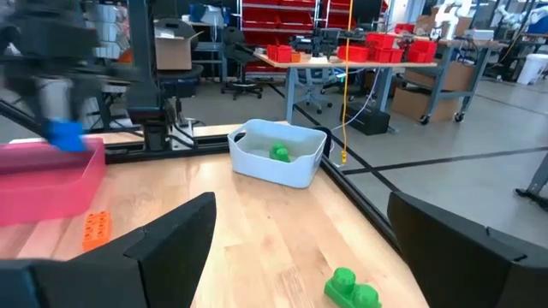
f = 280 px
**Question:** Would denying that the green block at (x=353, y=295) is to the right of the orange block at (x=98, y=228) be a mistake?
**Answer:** Yes

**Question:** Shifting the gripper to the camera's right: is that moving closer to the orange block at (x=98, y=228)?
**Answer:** No

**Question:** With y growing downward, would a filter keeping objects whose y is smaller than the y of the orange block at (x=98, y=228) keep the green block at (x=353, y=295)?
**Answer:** No

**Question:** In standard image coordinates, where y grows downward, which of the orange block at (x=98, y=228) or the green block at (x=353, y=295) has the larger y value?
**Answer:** The green block

